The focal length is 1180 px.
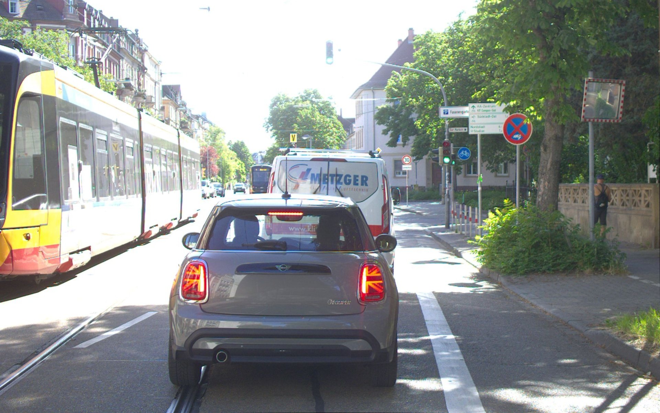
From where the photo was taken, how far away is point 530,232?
21384 millimetres

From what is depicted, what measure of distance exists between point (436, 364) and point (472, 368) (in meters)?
0.31

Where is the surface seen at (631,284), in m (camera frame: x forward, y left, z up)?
(18.10, -4.68, -1.26)

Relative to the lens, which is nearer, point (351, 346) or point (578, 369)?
point (351, 346)

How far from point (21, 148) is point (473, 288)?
716 cm

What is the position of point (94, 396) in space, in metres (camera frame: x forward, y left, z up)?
(8.47, 1.68, -1.39)

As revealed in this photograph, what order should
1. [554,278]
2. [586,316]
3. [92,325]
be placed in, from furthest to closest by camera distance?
[554,278] → [586,316] → [92,325]

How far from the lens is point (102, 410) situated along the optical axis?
26.3ft

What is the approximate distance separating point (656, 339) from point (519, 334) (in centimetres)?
198

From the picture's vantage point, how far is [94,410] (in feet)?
26.4

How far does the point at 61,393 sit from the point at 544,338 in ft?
18.5

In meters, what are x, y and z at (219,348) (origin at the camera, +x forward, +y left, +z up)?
(8.24, 0.76, -1.01)

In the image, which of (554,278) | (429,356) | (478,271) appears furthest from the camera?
(478,271)

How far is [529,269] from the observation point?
1993 cm

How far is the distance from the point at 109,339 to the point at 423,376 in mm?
3618

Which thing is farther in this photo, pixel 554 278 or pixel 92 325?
pixel 554 278

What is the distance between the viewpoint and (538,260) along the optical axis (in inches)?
789

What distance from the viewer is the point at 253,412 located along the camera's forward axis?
7944 mm

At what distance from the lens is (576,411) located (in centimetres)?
833

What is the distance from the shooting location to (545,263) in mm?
19952

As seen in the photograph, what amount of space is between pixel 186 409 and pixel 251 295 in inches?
35.6

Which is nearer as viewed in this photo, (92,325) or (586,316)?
(92,325)

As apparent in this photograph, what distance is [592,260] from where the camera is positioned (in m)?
19.7
